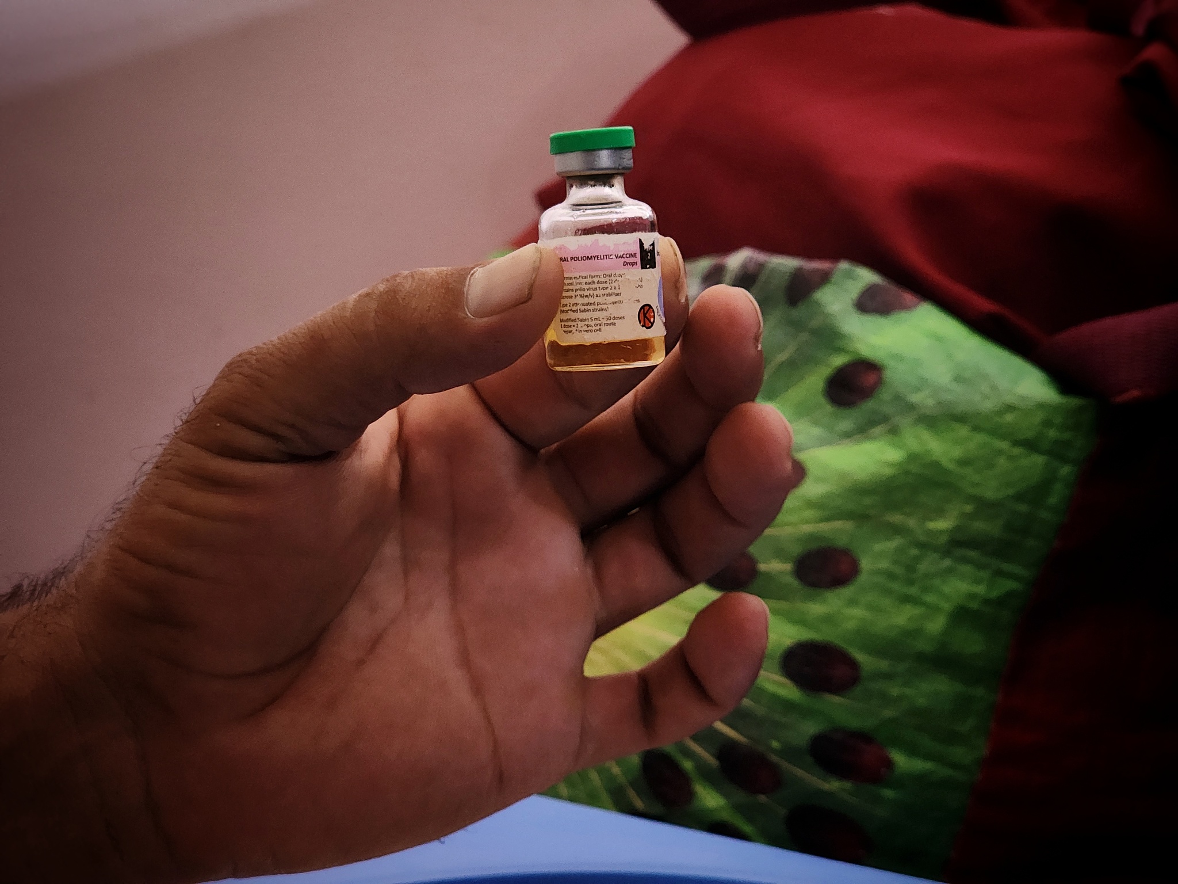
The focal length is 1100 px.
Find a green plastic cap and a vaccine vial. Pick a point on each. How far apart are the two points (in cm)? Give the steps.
Green plastic cap: at (591, 139), depth: about 19.1 cm
Vaccine vial: at (603, 258), depth: about 18.9 cm
Offset across the image: about 2.1 cm
Depth offset = 19.1 - 18.9 = 0.2 cm
Straight-line distance = sqrt(offset across the image^2 + depth offset^2) = sqrt(2.1^2 + 0.2^2) = 2.1 cm
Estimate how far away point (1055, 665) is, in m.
0.23
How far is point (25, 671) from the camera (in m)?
0.19
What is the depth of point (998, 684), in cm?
22.7
